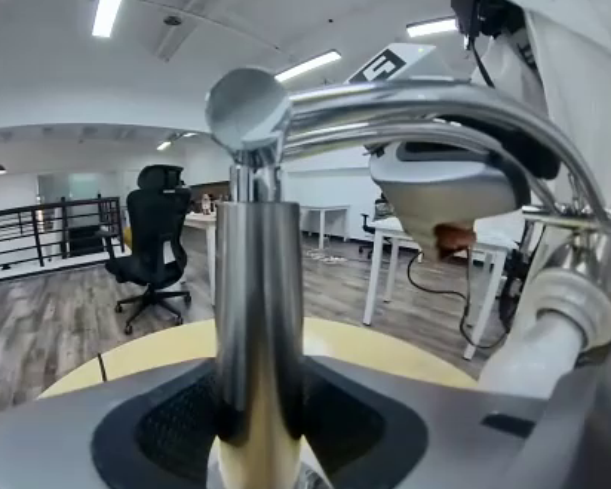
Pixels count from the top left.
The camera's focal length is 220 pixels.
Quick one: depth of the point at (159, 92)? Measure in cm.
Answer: about 265.3cm
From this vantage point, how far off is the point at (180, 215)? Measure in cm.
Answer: about 138.2cm
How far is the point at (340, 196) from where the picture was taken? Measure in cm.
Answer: about 449.6cm
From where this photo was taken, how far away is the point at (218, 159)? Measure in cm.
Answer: about 521.3cm
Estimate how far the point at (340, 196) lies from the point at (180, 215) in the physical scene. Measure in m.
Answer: about 3.565m
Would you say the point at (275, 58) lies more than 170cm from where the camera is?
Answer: yes
